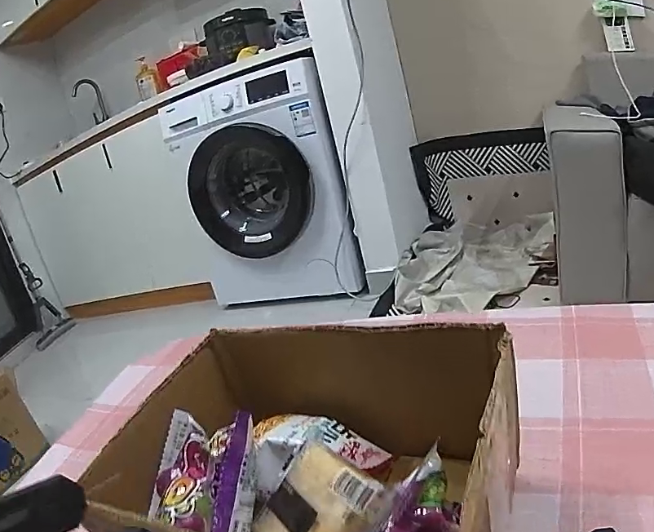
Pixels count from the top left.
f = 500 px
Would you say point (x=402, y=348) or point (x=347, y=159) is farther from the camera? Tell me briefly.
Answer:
That's point (x=347, y=159).
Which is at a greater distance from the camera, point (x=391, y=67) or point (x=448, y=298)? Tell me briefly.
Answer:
Point (x=391, y=67) is further away.
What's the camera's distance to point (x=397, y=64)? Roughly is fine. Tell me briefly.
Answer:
The depth is 196 centimetres.
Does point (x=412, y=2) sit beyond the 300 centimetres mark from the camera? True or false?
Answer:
false
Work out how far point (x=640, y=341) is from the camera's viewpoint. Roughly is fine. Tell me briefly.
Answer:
Point (x=640, y=341) sits about 37 centimetres away.
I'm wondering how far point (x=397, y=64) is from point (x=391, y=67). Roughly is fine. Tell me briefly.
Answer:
That's roughly 9 centimetres.
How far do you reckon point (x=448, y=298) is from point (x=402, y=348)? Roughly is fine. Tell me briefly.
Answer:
~137 centimetres
